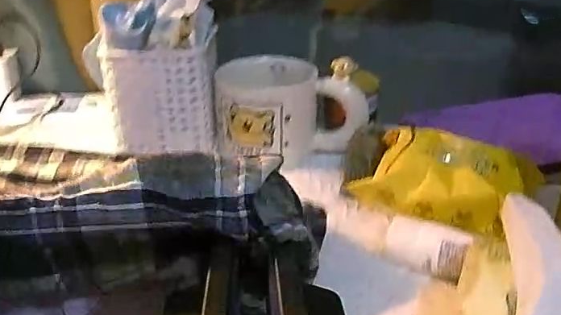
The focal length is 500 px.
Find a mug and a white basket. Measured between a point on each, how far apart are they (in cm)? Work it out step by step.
Mug: pixel (267, 99), depth ≈ 43.4 cm
White basket: pixel (159, 92), depth ≈ 43.6 cm
Difference across the image ≈ 9.5 cm
Depth difference = 43.6 - 43.4 = 0.2 cm
Total distance = √(difference across the image² + depth difference²) = √(9.5² + 0.2²) = 9.5 cm
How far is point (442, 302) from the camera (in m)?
0.29
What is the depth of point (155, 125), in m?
0.45
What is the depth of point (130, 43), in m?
0.42
